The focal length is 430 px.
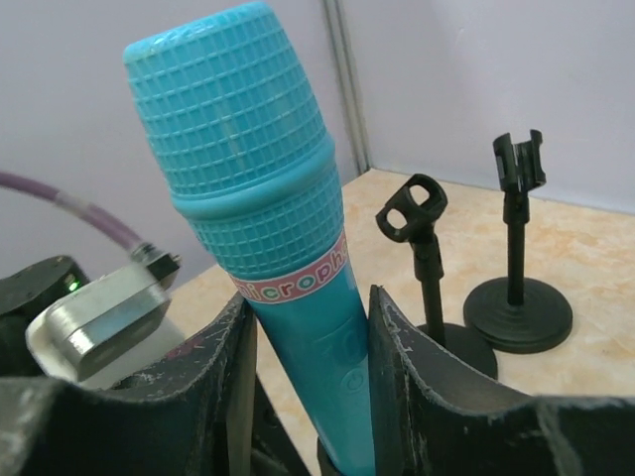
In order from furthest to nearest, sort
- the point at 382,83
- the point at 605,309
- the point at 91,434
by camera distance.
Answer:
the point at 382,83
the point at 605,309
the point at 91,434

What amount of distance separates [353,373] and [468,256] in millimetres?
460

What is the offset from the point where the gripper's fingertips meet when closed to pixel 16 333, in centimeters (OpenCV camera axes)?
(-15.6, 2.8, 7.5)

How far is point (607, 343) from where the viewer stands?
0.396 metres

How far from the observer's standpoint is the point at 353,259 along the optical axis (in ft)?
1.976

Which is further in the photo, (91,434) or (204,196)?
(204,196)

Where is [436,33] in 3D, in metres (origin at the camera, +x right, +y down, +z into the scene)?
(0.197, -0.340, 0.705)

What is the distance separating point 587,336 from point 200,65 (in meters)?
0.453

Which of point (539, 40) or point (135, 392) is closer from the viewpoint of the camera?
point (135, 392)

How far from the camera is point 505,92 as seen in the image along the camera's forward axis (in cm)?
66.8

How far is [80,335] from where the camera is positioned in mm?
171

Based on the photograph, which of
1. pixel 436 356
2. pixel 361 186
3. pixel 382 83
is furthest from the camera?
pixel 382 83

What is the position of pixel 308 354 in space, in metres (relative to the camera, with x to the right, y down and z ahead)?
(-0.003, 0.033, 0.122)

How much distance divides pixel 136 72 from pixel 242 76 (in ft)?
0.069

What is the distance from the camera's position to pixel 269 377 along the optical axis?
0.471 meters

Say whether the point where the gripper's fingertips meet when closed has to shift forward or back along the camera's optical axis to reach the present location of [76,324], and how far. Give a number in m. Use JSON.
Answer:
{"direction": "forward", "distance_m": 0.022}

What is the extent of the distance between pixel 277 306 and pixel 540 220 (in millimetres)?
566

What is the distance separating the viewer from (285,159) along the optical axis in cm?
9.2

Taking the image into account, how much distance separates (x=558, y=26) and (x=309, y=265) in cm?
64.0

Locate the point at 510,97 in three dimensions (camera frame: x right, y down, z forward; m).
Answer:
(0.305, -0.222, 0.667)

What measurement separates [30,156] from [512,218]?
0.605 metres

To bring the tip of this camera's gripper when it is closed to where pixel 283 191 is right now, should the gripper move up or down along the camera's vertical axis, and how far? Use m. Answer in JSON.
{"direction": "up", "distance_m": 0.031}

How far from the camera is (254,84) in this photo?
0.086m

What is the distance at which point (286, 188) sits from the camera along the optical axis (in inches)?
3.67

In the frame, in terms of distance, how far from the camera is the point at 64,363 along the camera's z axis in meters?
0.175

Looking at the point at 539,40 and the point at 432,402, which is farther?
the point at 539,40

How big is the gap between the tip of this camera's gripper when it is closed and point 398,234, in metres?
0.208
